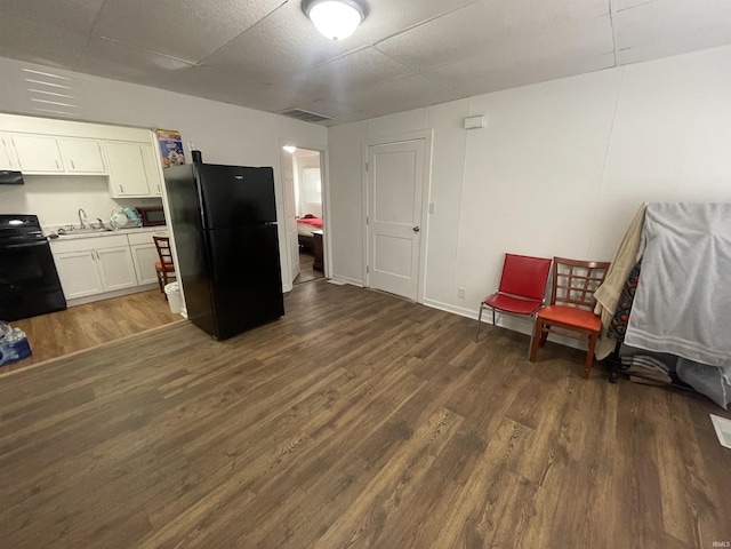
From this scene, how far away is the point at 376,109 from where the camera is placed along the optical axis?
347 centimetres

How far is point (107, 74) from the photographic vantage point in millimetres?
2475

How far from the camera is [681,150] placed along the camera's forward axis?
2154 millimetres

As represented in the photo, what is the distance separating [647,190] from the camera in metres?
2.31

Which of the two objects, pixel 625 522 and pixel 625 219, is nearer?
pixel 625 522

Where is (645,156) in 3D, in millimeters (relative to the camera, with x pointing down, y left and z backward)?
(-909, -2157, -2279)

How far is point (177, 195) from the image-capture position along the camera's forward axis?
2.89 metres

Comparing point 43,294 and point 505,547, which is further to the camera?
point 43,294

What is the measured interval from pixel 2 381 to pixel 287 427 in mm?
2366

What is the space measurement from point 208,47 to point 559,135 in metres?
2.84

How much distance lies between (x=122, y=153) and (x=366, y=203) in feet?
11.5

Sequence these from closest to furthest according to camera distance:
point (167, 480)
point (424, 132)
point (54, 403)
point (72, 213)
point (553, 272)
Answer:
point (167, 480)
point (54, 403)
point (553, 272)
point (424, 132)
point (72, 213)

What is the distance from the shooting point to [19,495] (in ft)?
4.75

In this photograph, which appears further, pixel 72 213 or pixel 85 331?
pixel 72 213

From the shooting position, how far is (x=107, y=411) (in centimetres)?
201

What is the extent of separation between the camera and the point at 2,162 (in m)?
3.44

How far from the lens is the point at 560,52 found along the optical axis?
80.5 inches

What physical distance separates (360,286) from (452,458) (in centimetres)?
310

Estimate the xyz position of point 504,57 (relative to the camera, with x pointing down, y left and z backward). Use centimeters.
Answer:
(-157, -100, -214)

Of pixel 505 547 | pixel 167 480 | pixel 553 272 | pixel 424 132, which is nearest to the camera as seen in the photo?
pixel 505 547

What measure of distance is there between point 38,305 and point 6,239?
0.80 m

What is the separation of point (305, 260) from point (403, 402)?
4.72 m

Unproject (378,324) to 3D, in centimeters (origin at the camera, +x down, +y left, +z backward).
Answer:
(56, -15, -331)
